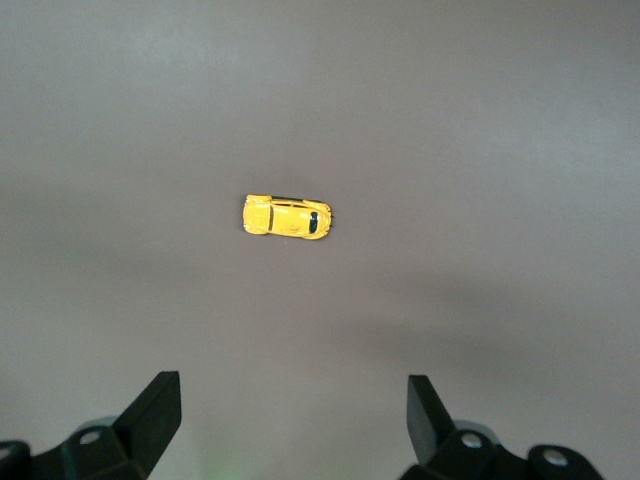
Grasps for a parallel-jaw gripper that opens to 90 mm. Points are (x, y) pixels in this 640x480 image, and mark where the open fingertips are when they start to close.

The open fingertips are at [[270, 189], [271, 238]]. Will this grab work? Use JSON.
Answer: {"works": true}

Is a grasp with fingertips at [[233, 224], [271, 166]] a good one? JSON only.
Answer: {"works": false, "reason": "slips"}

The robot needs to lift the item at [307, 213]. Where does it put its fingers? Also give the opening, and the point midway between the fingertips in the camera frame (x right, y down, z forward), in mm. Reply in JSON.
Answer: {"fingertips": [[287, 240], [290, 190]], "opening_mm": 62, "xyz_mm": [-41, -32, 473]}

